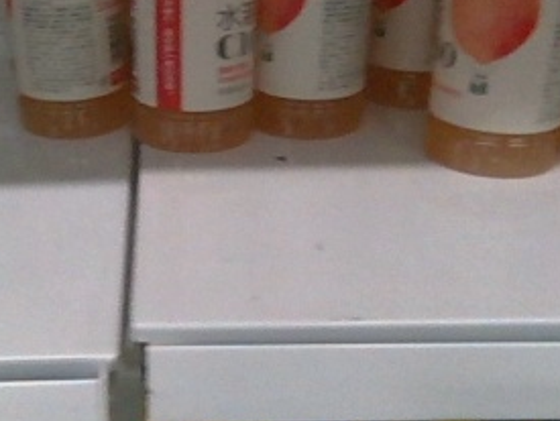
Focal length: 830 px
depth at the shelf joint located at (131, 340) (mm): 294
farther item, point (314, 121) vs point (271, 373): point (314, 121)
viewer distance to point (365, 80) (mm): 480
